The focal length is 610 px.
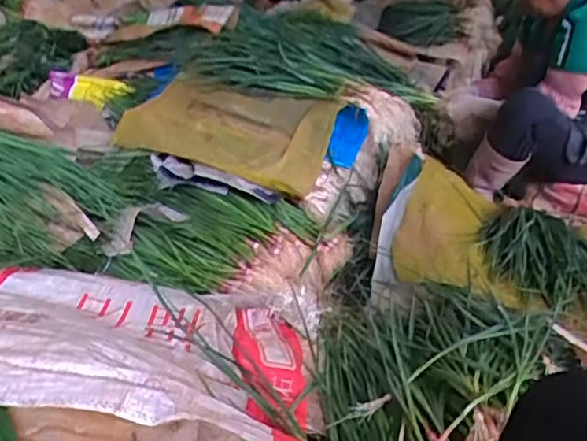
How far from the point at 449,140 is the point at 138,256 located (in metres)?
1.56

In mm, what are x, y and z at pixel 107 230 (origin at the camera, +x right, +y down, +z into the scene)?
(-410, 22, 1334)

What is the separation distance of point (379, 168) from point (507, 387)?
3.032 ft

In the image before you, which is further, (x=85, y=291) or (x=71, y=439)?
(x=85, y=291)

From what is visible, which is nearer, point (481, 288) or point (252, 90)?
point (481, 288)

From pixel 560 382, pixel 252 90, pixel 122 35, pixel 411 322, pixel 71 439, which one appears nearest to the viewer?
pixel 560 382

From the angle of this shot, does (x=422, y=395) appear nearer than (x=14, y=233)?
Yes

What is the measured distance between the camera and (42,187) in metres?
1.27

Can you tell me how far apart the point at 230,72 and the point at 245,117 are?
17.8cm

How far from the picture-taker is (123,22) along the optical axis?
227.7 centimetres

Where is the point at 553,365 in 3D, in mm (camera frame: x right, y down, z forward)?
(397, 221, 924)

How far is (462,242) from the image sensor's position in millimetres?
1391

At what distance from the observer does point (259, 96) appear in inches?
67.09

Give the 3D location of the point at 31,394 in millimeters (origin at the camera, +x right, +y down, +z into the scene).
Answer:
(-274, 181, 633)

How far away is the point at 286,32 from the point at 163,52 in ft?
1.84

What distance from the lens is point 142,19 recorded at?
85.58 inches

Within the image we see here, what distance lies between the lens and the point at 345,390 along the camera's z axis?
977 mm

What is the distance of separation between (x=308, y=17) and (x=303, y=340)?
1.78 meters

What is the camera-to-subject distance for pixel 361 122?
5.246ft

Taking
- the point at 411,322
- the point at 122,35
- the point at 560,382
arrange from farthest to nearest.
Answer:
the point at 122,35, the point at 411,322, the point at 560,382

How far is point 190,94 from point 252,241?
0.49m

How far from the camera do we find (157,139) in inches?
60.22

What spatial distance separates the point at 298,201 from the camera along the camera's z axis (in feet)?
4.96
